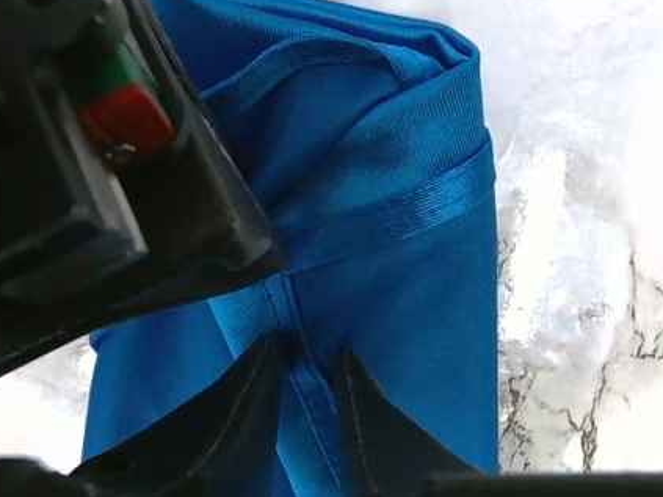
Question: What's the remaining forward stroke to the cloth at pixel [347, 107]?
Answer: Projected onto the approach axis, the distance from the fingertips to the cloth at pixel [347, 107] comes to 2.7 cm.

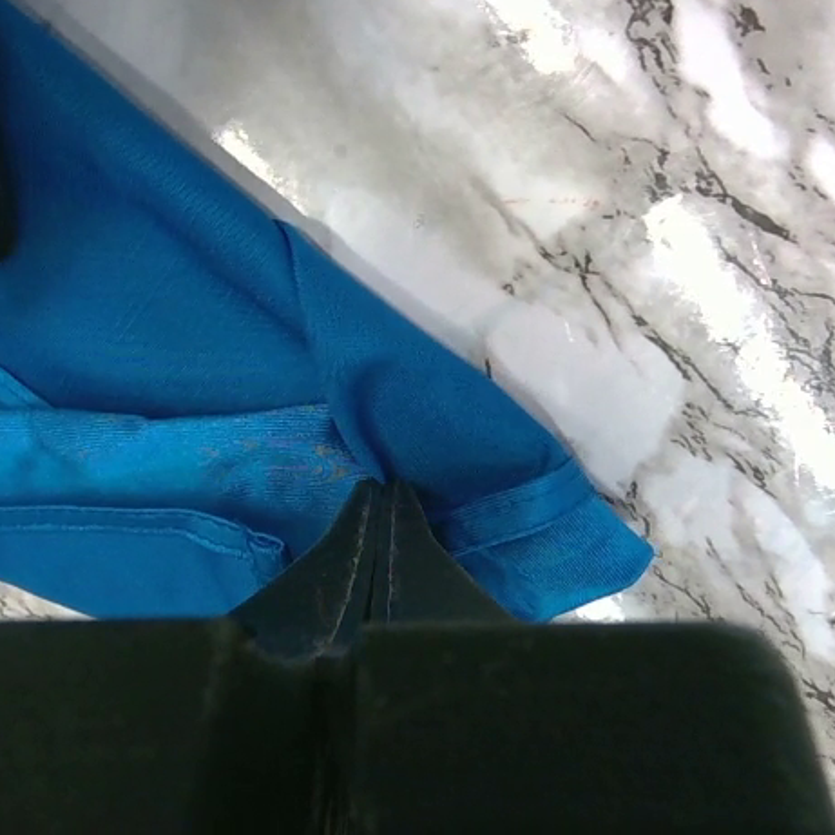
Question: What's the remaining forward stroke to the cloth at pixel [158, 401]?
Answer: Projected onto the approach axis, the distance from the fingertips to the cloth at pixel [158, 401] comes to 1.8 cm.

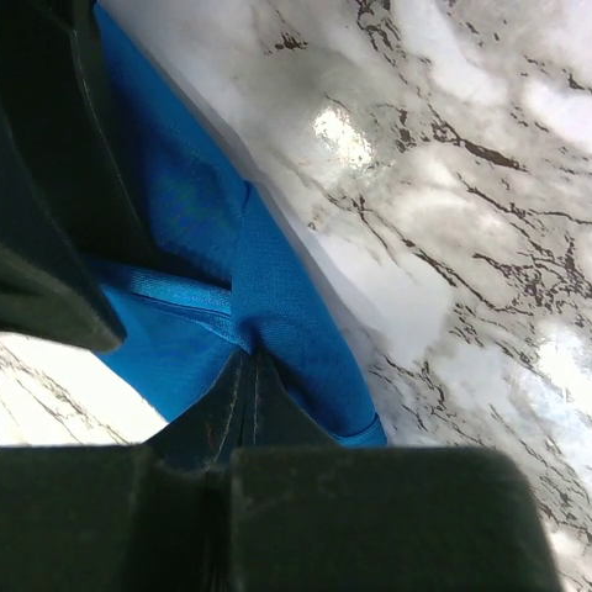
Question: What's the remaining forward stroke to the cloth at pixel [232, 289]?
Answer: Projected onto the approach axis, the distance from the fingertips to the cloth at pixel [232, 289] comes to 1.1 cm.

